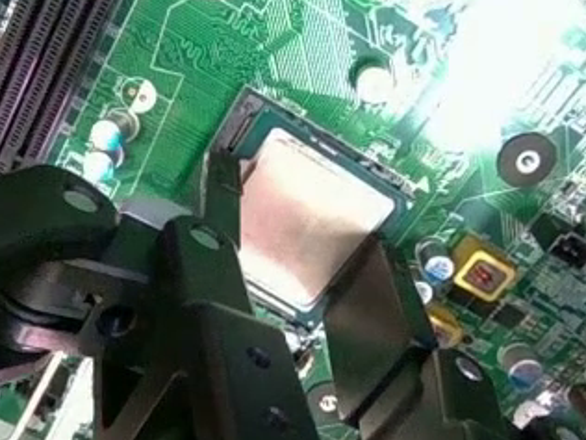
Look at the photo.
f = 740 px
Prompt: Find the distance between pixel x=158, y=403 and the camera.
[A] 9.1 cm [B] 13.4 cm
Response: A

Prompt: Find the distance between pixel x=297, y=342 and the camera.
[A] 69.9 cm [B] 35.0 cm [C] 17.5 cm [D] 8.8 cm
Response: C

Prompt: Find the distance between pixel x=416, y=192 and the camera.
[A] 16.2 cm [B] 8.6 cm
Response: A

